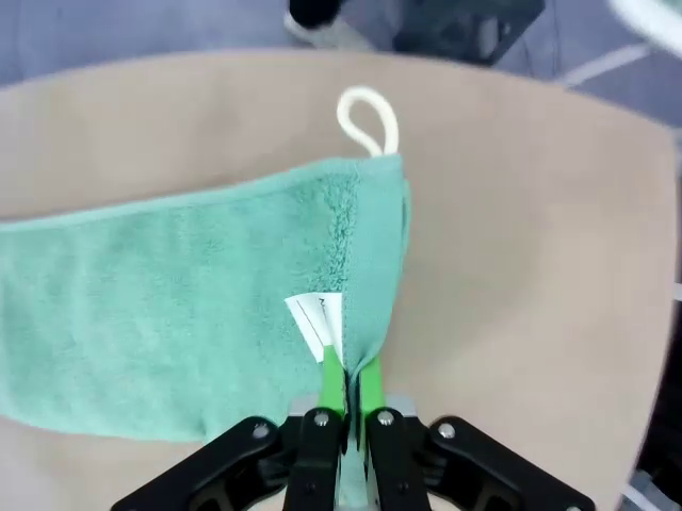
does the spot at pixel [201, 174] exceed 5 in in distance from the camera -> Yes.
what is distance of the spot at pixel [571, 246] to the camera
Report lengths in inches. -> 11.2 in.
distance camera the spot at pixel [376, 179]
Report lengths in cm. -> 12.2 cm.
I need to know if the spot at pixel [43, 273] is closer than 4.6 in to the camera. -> No.
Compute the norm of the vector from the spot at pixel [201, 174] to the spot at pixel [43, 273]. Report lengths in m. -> 0.147 m.
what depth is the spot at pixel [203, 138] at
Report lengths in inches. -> 9.3 in.
